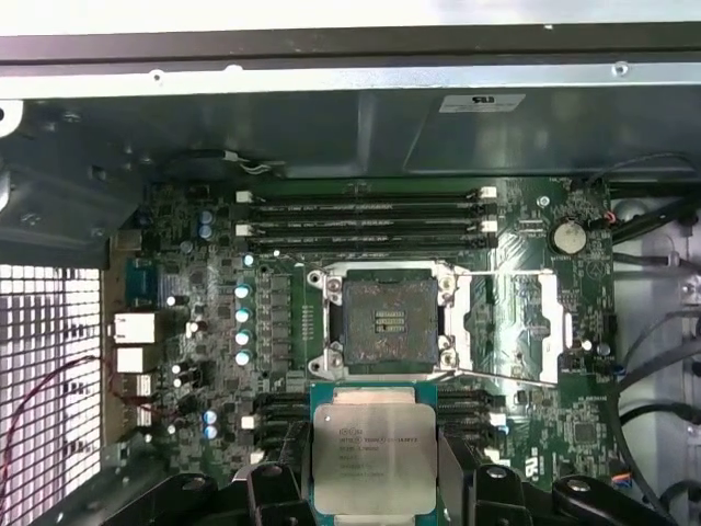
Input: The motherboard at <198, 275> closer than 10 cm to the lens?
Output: No.
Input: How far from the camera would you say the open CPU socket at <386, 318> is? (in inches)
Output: About 10.8 in from the camera.
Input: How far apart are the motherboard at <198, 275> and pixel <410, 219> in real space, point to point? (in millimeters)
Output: Best guess: 140 mm.
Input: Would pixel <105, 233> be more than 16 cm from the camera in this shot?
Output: Yes.
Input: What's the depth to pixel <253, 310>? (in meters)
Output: 0.277 m.
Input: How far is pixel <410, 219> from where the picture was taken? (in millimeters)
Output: 275 mm, roughly.
